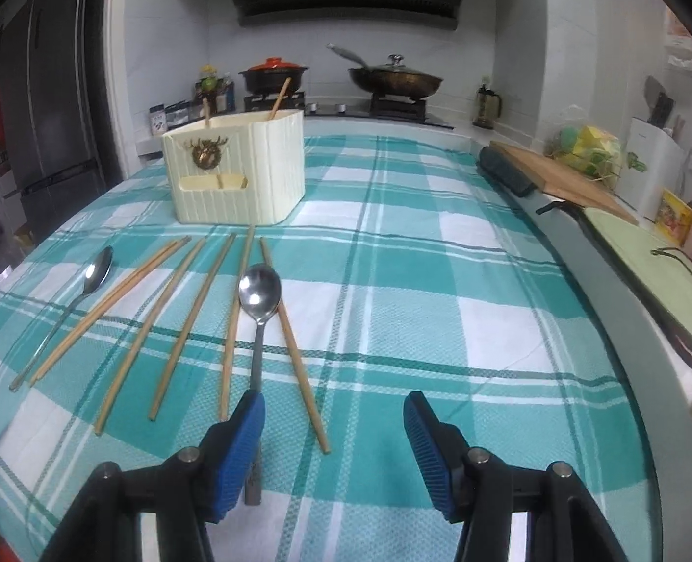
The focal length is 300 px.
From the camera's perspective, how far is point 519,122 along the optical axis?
801mm

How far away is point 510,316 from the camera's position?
236mm

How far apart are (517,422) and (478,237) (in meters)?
0.244

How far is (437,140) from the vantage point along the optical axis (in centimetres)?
70.8

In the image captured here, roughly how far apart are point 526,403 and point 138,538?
0.720ft

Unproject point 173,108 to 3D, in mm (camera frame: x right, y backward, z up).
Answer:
(-582, -798, 624)

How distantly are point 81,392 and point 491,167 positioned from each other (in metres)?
0.699

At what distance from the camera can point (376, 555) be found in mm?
97

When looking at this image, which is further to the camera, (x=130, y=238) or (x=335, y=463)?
(x=130, y=238)

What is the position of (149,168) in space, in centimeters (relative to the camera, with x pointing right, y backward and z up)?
(-51.0, -63.5, 31.5)

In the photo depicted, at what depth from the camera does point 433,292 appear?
25.6cm

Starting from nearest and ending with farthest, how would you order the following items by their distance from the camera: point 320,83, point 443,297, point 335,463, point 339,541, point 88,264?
point 339,541 < point 335,463 < point 443,297 < point 88,264 < point 320,83

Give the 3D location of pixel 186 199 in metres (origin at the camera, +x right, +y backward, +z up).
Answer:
(-0.198, -0.332, 0.108)

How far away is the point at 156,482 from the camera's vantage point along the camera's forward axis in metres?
0.057

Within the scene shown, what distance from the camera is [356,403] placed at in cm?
17.0

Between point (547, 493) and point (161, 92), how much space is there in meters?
1.298

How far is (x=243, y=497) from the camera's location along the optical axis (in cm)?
11.9

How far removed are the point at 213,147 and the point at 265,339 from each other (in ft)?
0.729

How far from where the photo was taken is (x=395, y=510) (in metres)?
0.117

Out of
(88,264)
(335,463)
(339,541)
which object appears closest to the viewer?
(339,541)

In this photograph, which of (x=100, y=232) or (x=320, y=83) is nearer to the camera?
(x=100, y=232)

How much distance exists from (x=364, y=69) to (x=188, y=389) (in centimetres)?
94.9

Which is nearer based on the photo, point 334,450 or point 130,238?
point 334,450
